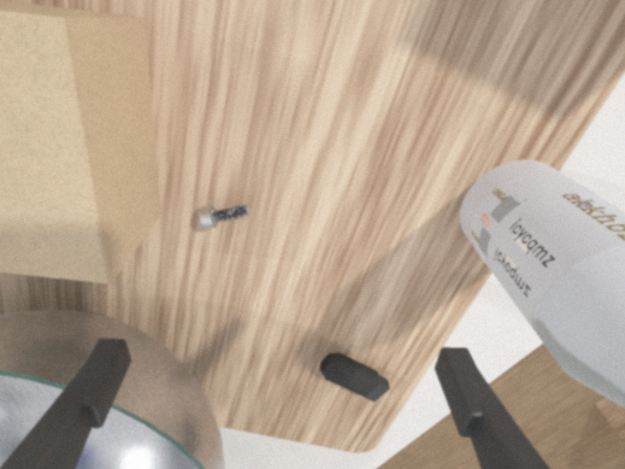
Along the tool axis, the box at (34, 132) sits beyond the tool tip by 5 centimeters.
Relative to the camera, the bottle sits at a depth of 11 centimeters.
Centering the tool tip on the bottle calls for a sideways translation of 9 centimeters right.
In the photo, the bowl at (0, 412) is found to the left of the gripper.
